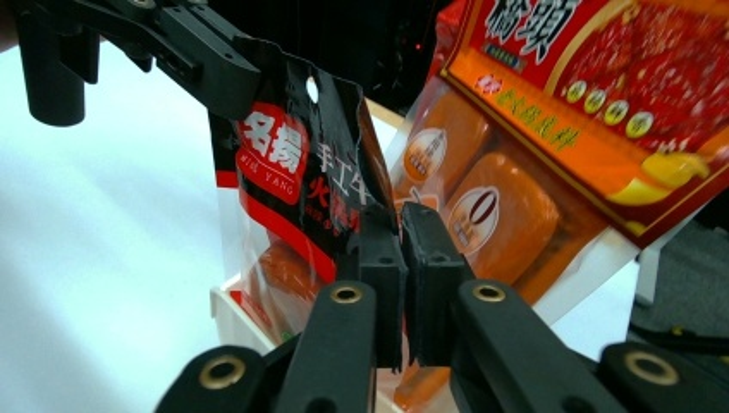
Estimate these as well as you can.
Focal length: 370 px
The direct distance between the black-and-red sauce pouch near (296, 172) and the spot at (177, 150) works out to 0.323 metres.
The image puts the black-and-red sauce pouch near (296, 172) at a depth of 0.128 metres.
From the camera's viewpoint, the closer of the spot at (152, 179) and the spot at (196, 317) is the spot at (196, 317).
